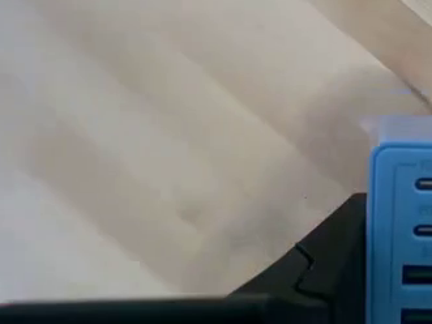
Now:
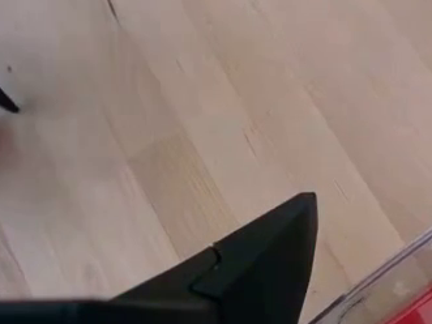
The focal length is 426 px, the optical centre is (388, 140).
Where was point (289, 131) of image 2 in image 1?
[162, 84]
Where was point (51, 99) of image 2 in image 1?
out of view
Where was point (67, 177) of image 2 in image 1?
out of view
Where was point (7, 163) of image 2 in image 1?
out of view
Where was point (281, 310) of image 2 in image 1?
on the gripper
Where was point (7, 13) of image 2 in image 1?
out of view
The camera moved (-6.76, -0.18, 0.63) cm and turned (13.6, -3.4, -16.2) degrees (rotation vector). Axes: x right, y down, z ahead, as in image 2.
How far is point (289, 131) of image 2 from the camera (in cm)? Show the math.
Match in image 1: (162, 84)
Lens distortion: small
With the camera's turn undone = (162, 84) rotated by (-13.6, 3.4, 16.2) degrees = (206, 130)
Disparity in x = 206 - 289 = -83 px
Pixels from centre = 206 - 388 = -182 px
Depth = (focal length * move right - pixels from centre * move ahead) / disparity = (426 * (-6.76) - (-182) * 0.63) / (-83) = (-2879.76 - (-114.66)) / (-83) = -2765.1 / (-83) = 33.3 cm
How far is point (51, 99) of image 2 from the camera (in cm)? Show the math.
Match in image 1: out of view, so can't triangulate
Depth ≈ 32.5 cm
